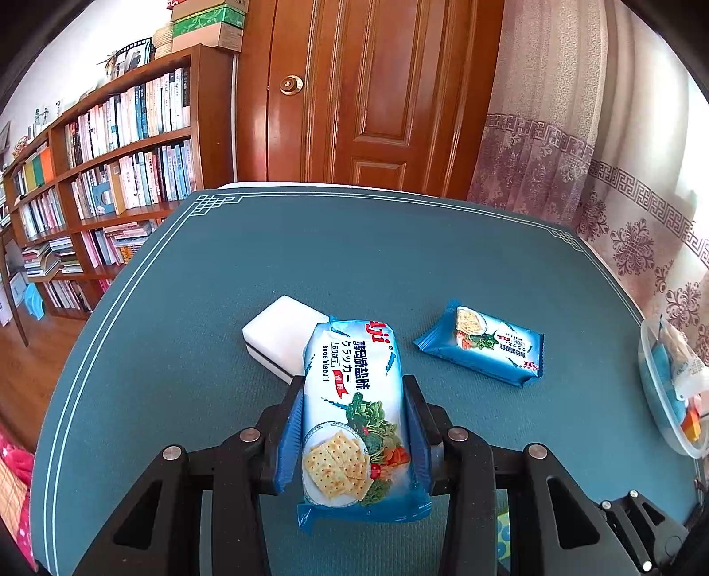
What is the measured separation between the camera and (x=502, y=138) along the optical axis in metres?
0.531

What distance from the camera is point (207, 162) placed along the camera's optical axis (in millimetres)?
626

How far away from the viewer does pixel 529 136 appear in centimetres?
43.2

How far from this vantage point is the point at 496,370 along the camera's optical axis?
0.181 m

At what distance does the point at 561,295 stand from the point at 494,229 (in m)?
0.153

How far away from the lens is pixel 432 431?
0.261ft

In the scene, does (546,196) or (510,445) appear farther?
(546,196)

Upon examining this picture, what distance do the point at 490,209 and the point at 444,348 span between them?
0.377 meters

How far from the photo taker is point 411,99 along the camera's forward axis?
671 mm

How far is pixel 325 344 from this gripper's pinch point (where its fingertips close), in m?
0.027

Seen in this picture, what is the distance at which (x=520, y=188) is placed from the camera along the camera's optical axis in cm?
50.6

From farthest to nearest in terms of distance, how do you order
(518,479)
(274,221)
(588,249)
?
1. (588,249)
2. (274,221)
3. (518,479)

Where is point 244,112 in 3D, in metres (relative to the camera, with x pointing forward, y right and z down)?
(0.679, -0.377, -0.666)

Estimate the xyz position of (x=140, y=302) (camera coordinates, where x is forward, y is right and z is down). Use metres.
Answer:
(0.207, -0.213, -0.008)

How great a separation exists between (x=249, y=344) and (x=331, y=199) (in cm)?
28.2

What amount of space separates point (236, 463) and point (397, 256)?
259 millimetres

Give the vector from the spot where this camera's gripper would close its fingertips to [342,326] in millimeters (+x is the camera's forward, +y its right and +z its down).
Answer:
(-6, -6, -28)

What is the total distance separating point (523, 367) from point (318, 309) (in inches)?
6.66

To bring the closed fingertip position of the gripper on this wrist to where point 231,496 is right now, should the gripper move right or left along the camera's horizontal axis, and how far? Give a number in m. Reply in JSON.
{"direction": "left", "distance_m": 0.031}

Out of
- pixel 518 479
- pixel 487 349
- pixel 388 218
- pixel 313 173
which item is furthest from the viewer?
pixel 313 173

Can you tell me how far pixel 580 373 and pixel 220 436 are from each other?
30.9 centimetres

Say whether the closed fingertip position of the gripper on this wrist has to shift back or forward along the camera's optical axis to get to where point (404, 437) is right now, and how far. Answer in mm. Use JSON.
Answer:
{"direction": "back", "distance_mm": 37}

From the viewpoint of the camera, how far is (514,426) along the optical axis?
161 millimetres

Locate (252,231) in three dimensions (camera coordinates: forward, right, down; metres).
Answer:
(0.302, -0.125, -0.095)

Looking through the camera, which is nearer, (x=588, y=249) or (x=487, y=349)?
(x=487, y=349)

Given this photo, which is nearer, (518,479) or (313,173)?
(518,479)

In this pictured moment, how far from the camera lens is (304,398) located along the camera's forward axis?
10.5 centimetres
